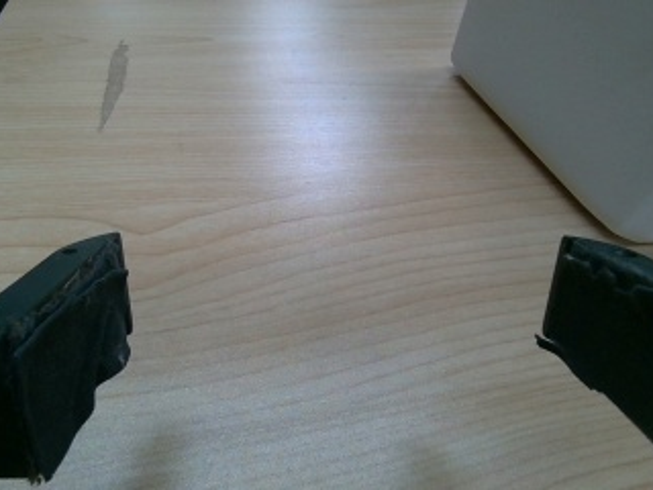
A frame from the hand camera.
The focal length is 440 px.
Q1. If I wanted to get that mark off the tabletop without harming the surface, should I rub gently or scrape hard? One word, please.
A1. Gently

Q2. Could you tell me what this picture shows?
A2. Two worn, dark gripper fingers reach in from the sides over a light wood-grain surface with a small greyish mark on it, and part of a smooth, pale grey object sits at the upper right.

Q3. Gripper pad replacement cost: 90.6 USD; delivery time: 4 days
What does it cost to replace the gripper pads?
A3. Replacing the gripper pads costs 90.6 USD.

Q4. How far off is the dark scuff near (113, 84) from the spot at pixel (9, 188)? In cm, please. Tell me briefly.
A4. Best guess: 8.4 cm.

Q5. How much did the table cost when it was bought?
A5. Can't tell from the photo.

